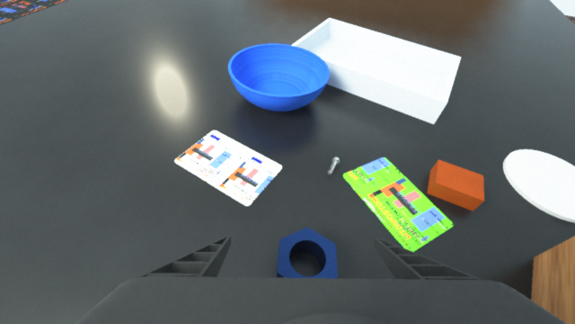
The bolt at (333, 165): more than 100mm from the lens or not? Yep
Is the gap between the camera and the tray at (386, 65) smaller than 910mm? Yep
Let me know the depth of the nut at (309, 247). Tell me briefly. Roughly 193mm.
